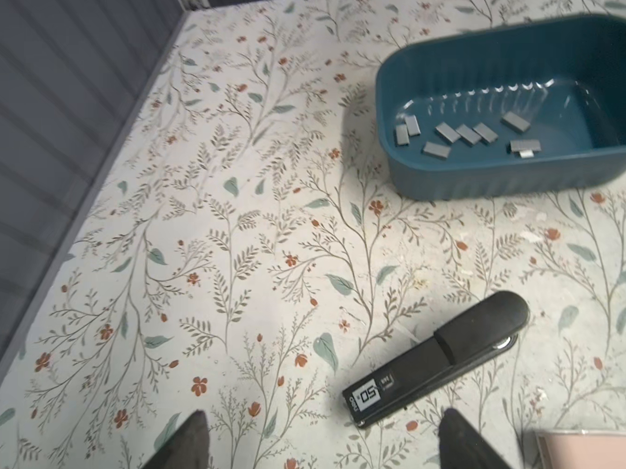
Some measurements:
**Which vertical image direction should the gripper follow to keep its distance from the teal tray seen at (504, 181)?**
down

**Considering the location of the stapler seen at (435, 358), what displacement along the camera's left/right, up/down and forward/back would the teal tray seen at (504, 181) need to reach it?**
left by 3.3 inches / down by 5.1 inches / back by 2.4 inches

